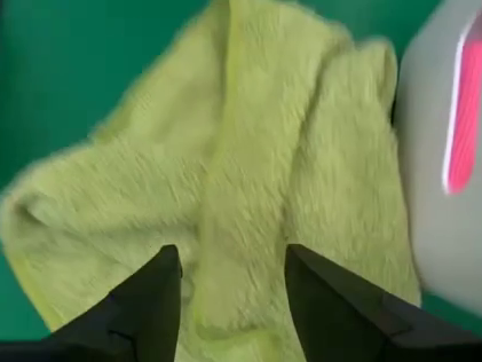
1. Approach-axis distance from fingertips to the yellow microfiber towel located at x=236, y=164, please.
4.5 centimetres
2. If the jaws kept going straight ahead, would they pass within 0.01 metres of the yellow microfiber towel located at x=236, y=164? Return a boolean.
False
